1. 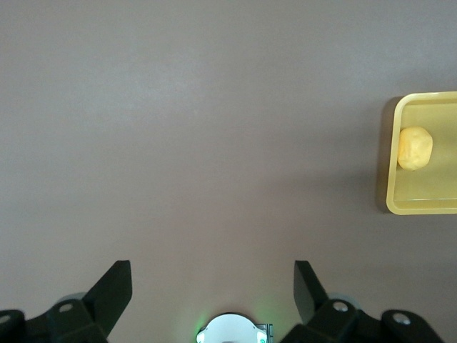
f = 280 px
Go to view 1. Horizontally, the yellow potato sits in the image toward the right.
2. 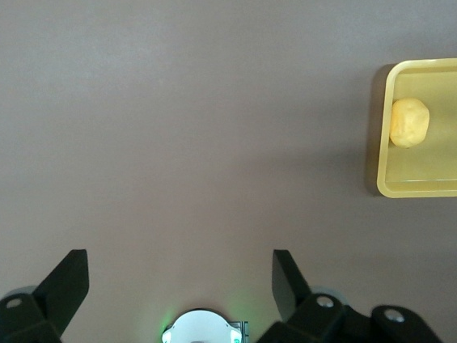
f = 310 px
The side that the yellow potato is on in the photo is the right.
